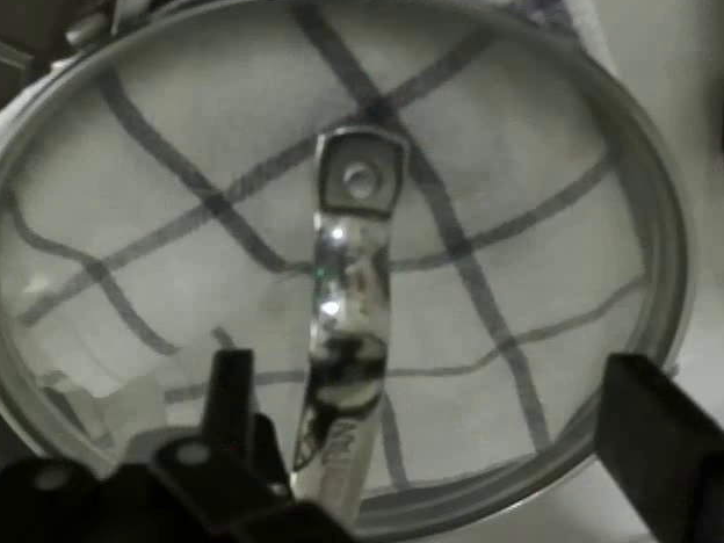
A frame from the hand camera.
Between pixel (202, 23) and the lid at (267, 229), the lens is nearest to pixel (202, 23).
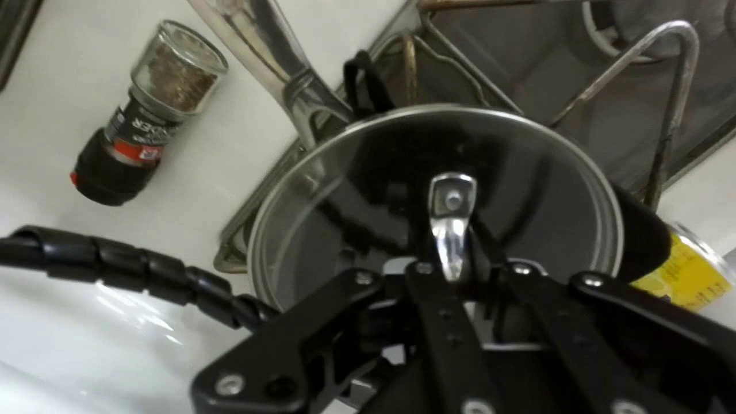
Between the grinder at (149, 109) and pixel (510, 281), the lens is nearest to pixel (510, 281).
